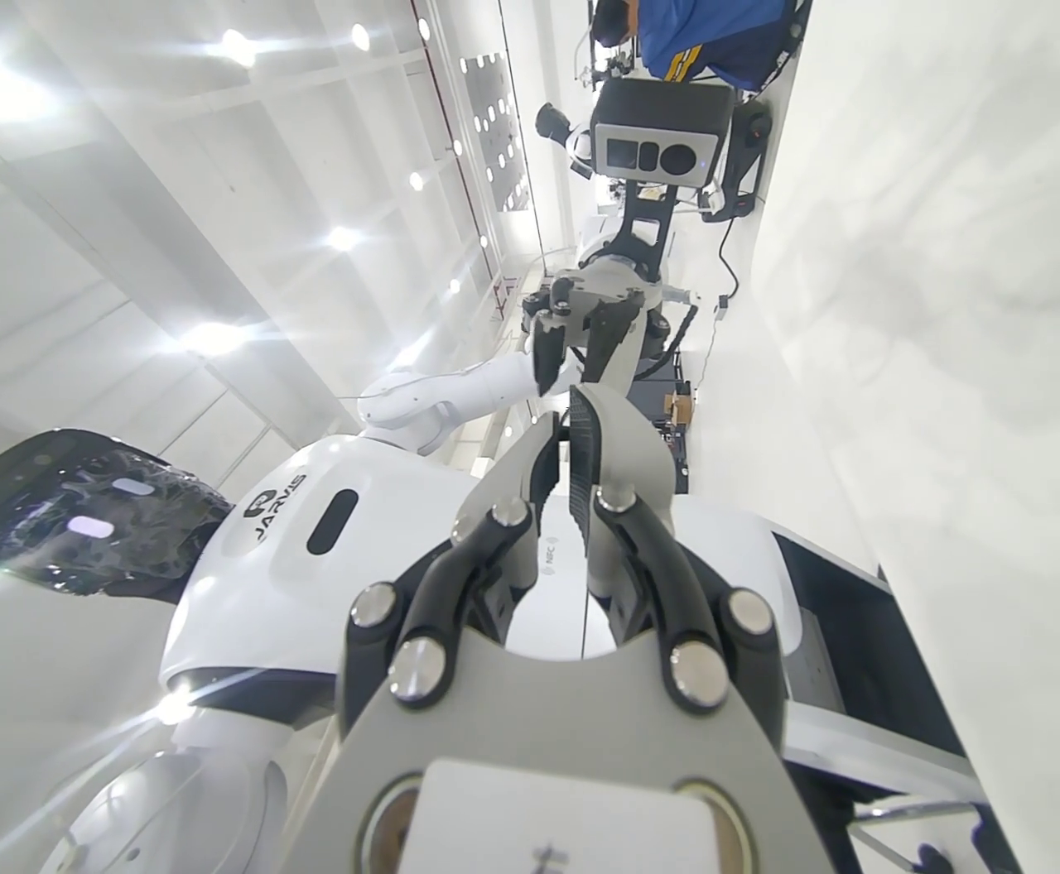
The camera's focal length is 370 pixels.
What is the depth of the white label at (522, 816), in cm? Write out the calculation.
Physical span ≈ 3.7 cm
Opposite edges: (414, 816), (711, 816)
Span in the image = 711 − 414 = 297 px
Depth = focal length × physical span / span in the image = 370 × 3.7 / 297 = 4.6 cm
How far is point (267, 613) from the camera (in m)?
0.333
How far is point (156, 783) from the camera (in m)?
0.292
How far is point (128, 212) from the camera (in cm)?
303.7
